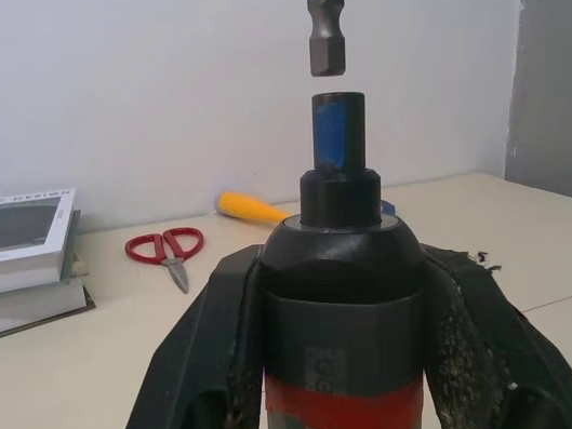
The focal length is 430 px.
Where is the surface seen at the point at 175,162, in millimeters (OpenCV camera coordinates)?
(-151, -71, 593)

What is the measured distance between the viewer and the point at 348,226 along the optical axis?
0.084 meters

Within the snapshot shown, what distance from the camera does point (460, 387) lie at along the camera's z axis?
0.224ft

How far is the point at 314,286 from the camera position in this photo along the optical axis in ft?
0.262

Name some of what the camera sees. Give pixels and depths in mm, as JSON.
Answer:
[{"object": "electric screwdriver", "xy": [340, 316], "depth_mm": 77}]

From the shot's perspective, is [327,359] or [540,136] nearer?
[327,359]

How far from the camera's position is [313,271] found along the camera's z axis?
0.079 m

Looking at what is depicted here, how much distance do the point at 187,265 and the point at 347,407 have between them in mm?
407

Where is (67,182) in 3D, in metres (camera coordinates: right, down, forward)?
(-0.280, -0.042, 0.555)

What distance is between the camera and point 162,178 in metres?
0.594

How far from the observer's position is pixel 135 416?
2.39 inches

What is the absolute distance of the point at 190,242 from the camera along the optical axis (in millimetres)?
533

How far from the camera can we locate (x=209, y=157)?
607mm

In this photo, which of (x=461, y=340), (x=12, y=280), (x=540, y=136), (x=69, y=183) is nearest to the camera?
(x=461, y=340)

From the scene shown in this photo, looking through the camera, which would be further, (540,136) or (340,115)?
(540,136)

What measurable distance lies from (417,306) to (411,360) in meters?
0.011

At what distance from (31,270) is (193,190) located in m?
0.291
